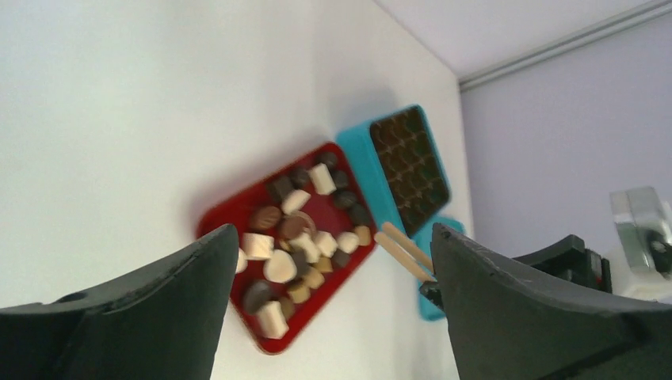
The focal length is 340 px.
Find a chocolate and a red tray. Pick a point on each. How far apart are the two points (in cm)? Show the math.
Chocolate: pixel (267, 215), depth ~ 36.6 cm
Red tray: pixel (234, 210), depth ~ 35.2 cm
Offset across the image ~ 3.2 cm
Depth offset = 36.6 - 35.2 = 1.4 cm
Distance = sqrt(offset across the image**2 + depth offset**2) = sqrt(3.2**2 + 1.4**2) = 3.5 cm
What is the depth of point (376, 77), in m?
0.60
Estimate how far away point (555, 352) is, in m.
0.07
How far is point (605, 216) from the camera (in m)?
0.67
